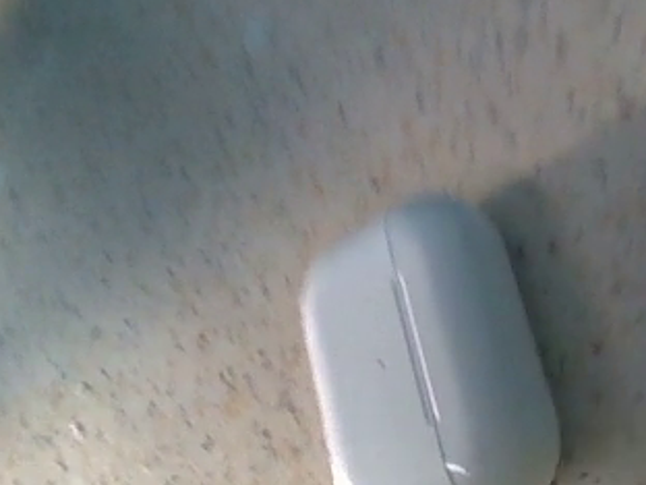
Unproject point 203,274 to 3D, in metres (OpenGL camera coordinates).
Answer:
(-0.029, -0.008, -0.213)

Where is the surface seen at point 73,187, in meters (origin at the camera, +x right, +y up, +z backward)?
(-0.075, 0.017, -0.264)

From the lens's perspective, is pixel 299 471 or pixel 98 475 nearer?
pixel 299 471

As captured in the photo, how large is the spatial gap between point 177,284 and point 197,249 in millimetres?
11

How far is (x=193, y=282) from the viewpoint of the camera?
21.5 cm

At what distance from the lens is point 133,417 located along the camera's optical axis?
0.22 meters

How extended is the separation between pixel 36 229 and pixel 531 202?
0.18 meters

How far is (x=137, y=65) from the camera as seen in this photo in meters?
0.25

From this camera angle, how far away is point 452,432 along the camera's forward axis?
5.00 inches

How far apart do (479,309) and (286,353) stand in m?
0.07

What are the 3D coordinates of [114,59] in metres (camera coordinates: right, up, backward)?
(-0.062, 0.056, -0.261)

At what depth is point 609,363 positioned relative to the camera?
13.3 cm

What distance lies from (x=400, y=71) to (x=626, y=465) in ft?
0.31

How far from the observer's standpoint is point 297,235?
0.19m

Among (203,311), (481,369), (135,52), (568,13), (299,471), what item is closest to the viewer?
(481,369)

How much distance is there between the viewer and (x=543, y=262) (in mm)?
145

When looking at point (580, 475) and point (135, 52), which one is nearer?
point (580, 475)

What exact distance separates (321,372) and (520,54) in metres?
0.07

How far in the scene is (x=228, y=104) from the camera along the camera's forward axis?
0.22 metres

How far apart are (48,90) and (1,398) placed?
101mm

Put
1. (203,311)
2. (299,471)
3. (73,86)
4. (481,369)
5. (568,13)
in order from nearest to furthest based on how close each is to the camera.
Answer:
(481,369) < (568,13) < (299,471) < (203,311) < (73,86)

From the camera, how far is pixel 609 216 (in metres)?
0.14

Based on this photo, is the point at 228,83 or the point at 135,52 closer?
the point at 228,83
